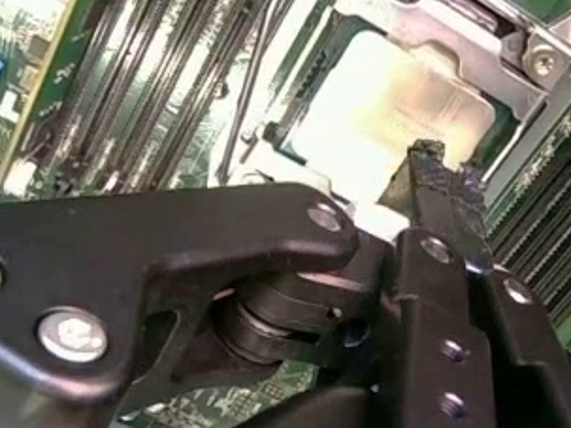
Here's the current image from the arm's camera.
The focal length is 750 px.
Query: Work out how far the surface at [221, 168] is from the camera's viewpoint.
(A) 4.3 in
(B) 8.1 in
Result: (B) 8.1 in
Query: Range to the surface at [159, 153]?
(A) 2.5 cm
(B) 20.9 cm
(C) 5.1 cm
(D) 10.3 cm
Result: (B) 20.9 cm
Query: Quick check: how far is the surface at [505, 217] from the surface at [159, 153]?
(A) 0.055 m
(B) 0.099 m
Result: (B) 0.099 m
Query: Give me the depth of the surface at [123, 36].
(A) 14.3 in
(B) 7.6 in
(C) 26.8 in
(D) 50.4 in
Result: (B) 7.6 in
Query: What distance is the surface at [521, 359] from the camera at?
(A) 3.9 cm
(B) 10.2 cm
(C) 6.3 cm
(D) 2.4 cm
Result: (B) 10.2 cm
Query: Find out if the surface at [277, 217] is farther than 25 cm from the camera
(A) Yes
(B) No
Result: (B) No
